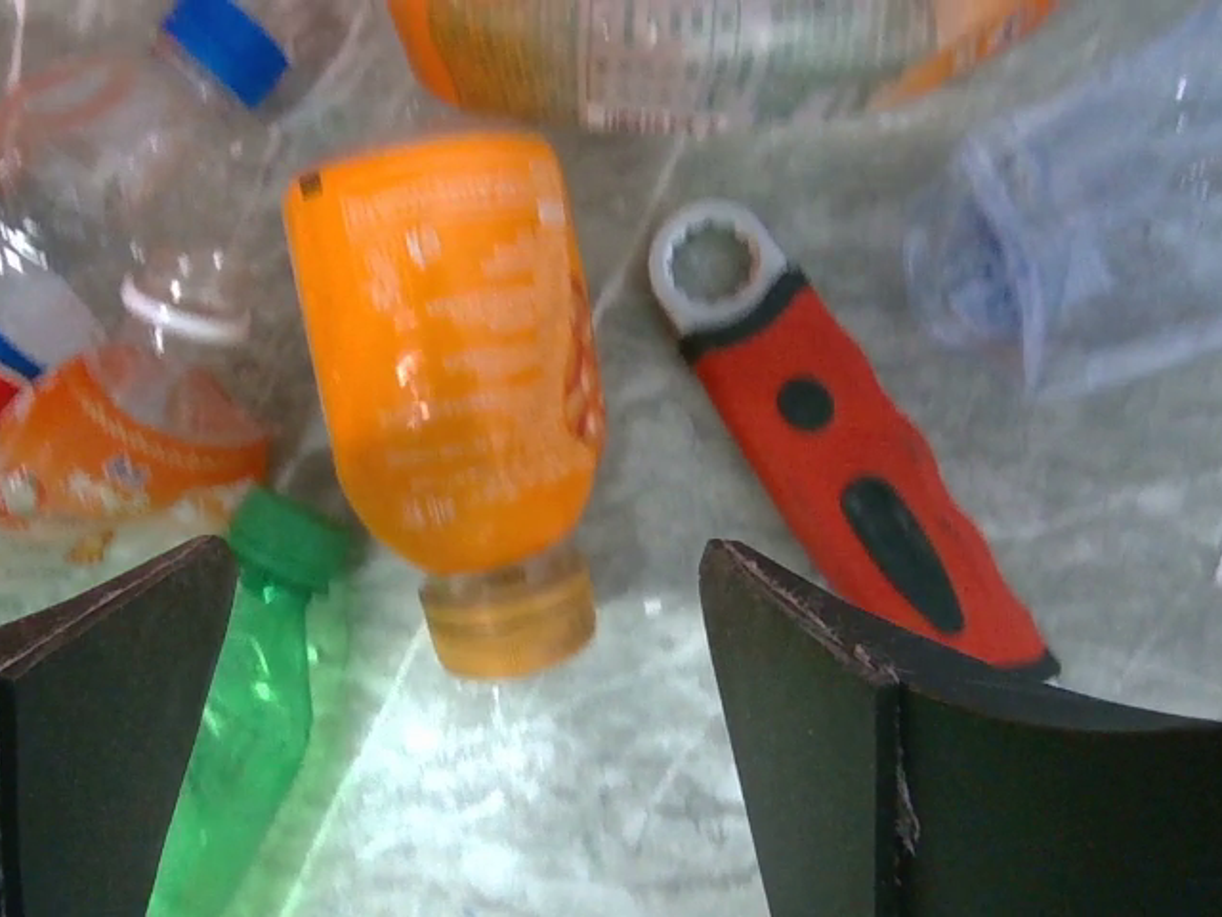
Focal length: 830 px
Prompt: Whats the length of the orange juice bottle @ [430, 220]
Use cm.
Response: 11.3

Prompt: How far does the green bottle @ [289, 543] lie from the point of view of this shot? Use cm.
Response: 20.5

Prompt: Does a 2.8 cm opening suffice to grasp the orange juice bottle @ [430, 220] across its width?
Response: Nope.

